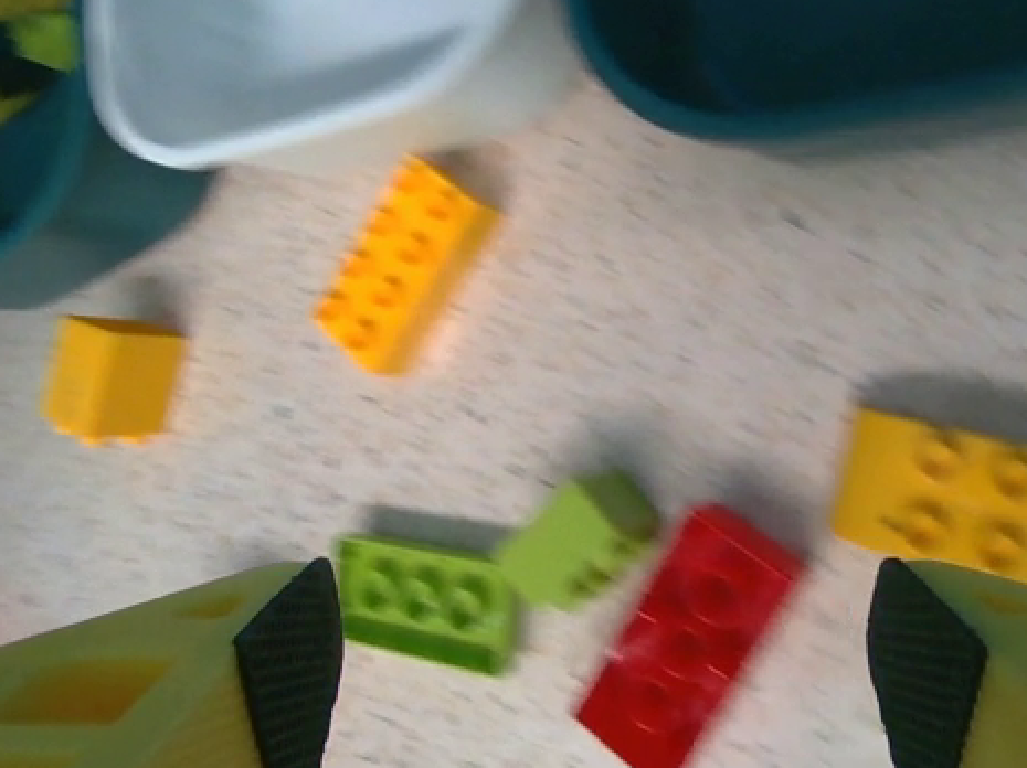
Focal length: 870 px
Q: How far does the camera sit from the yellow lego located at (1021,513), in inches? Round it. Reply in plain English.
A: The yellow lego located at (1021,513) lies at roughly 7 in from the camera.
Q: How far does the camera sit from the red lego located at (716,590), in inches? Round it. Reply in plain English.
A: The red lego located at (716,590) lies at roughly 8 in from the camera.
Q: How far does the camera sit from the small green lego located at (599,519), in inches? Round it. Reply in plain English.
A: The small green lego located at (599,519) lies at roughly 8 in from the camera.
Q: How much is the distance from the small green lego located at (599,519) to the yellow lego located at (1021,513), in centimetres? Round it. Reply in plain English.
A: From the small green lego located at (599,519) to the yellow lego located at (1021,513) it is 10 cm.
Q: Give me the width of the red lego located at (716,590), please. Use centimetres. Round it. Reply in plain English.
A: The red lego located at (716,590) is approximately 3 cm in width.
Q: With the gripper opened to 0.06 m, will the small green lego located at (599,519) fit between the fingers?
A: yes
